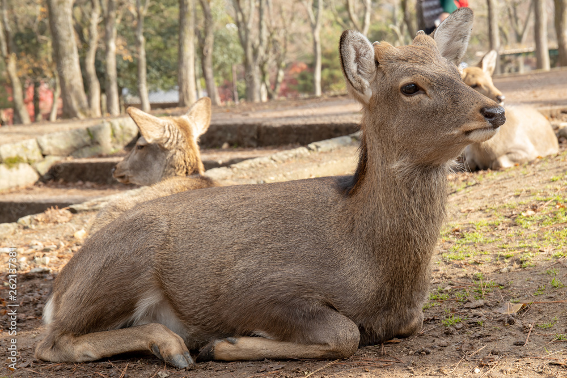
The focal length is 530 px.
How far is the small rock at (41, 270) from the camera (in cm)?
600.0
